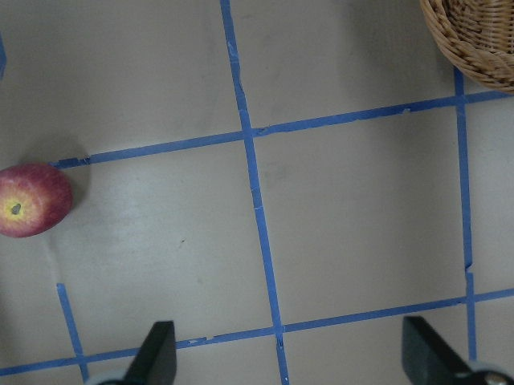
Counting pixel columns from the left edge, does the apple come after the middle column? no
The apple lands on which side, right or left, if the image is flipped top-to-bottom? left
